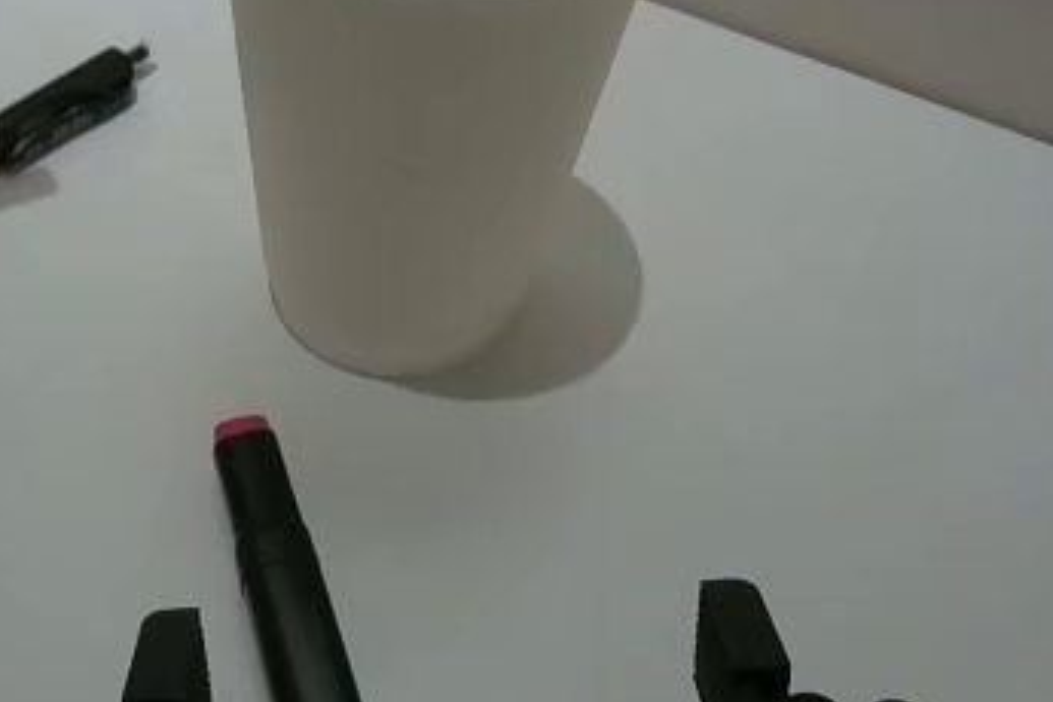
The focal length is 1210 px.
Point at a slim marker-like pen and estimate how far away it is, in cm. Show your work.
Position in the image: (288, 636)
Endpoints: (264, 670), (343, 647)
Size in pixels = √((343 − 264)² + (670 − 647)²) = 82 px
True size ≈ 1.5 cm
Depth = focal length × true size / size in pixels = 1210 × 1.5 / 82 = 22.1 cm
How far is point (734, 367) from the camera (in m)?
0.30
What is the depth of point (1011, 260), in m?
0.33
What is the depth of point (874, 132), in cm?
36.4
